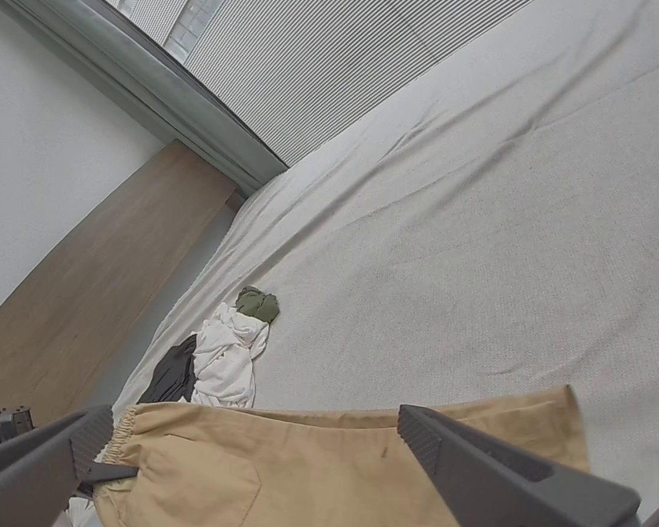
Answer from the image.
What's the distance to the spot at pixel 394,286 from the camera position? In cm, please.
38.3 centimetres.
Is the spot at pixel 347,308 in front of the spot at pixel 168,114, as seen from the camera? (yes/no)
Yes.
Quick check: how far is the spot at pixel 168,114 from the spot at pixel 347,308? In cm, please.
126.0 centimetres.
